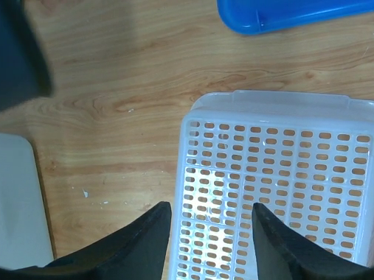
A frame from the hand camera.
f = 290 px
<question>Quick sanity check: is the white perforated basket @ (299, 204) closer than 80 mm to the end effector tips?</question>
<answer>No.</answer>
